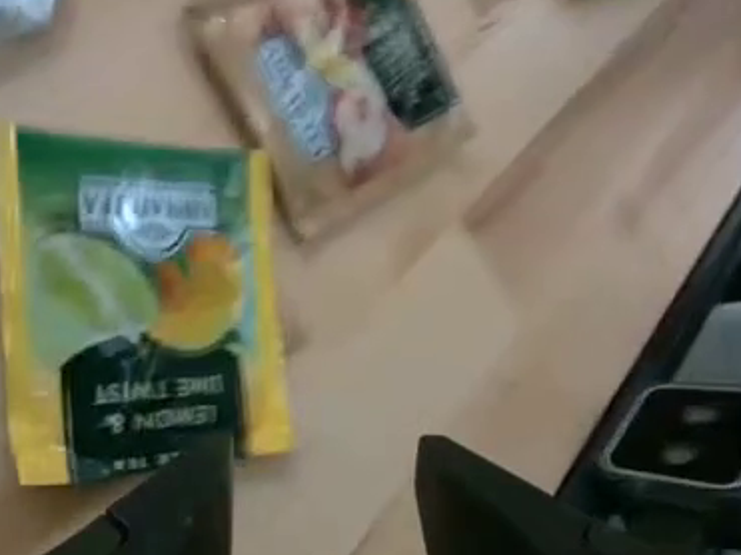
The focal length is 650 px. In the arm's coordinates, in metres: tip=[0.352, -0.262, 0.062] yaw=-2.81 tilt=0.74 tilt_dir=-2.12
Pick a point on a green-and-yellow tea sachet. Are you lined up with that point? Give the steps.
Green-and-yellow tea sachet: pixel (142, 332)
Going straight down, the gripper lands at: (192, 452)
Offset right in the image ≈ -0.014 m
Offset up in the image ≈ 0.028 m
Image right, in the arm's axes = (cos(yaw), sin(yaw)) = (cos(-2.81), sin(-2.81)) = (-0.946, -0.326)
Image up, in the arm's axes = (-sin(yaw), cos(yaw)) = (0.326, -0.946)
Move = offset right × image right + offset up × image up = -0.014 × (-0.946, -0.326) + 0.028 × (0.326, -0.946) = (0.022, -0.022) m
Target = tip + move = (0.352, -0.262) + (0.022, -0.022) = (0.374, -0.284) m
Length of the move = √(0.022² + (-0.022)²) = 0.031 m
Lined up (within 0.02 m)? 0.031 ≥ 0.02, so no
